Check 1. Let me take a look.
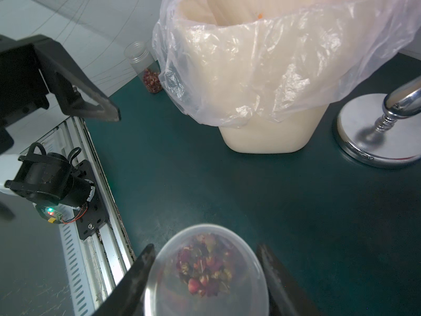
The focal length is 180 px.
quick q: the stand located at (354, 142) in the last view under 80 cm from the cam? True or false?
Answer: true
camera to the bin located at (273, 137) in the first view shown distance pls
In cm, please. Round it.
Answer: 31 cm
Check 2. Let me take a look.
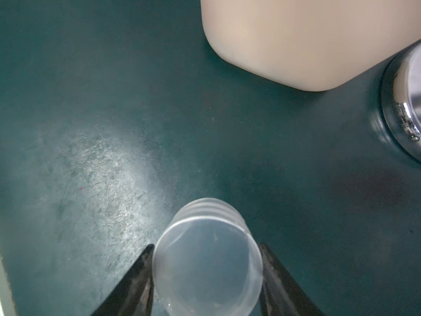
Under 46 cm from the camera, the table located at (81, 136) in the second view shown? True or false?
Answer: true
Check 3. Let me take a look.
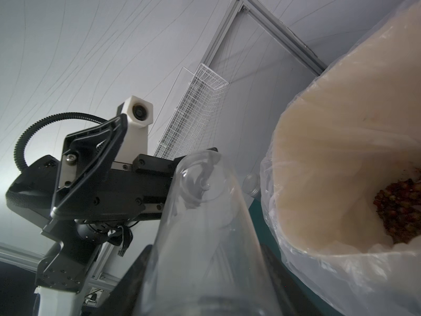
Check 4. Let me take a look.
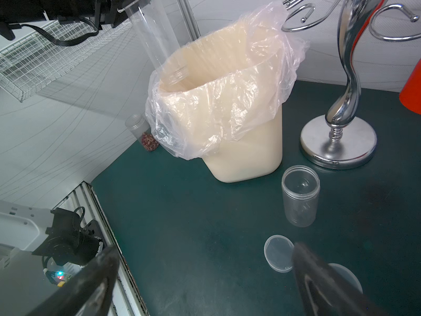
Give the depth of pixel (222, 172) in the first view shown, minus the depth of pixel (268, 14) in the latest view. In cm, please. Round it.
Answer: 13 cm
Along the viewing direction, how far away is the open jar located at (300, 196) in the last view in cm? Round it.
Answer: 27 cm
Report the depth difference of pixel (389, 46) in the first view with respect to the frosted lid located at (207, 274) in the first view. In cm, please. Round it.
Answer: 7 cm
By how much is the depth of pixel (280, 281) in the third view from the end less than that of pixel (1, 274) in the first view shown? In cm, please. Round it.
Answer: 33 cm
